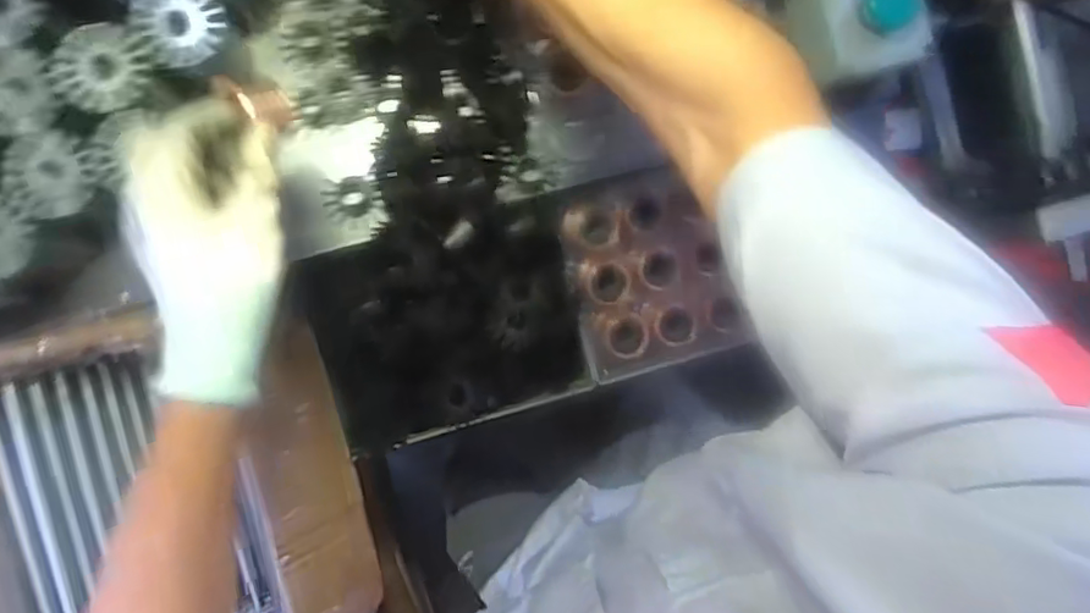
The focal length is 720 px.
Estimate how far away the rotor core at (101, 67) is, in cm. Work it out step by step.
Edge pixels: (48, 68), (152, 67)
Real size ≈ 6.5 cm
Size in pixels = √((152 − 48)² + (68 − 67)²) = 104 px
Depth = focal length × real size / size in pixels = 720 × 6.5 / 104 = 45.0 cm
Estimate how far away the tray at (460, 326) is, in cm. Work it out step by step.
Edge pixels: (324, 358), (573, 295)
Real size ≈ 20.3 cm
Size in pixels = √((573 − 324)² + (358 − 295)²) = 257 px
Depth = focal length × real size / size in pixels = 720 × 20.3 / 257 = 56.9 cm
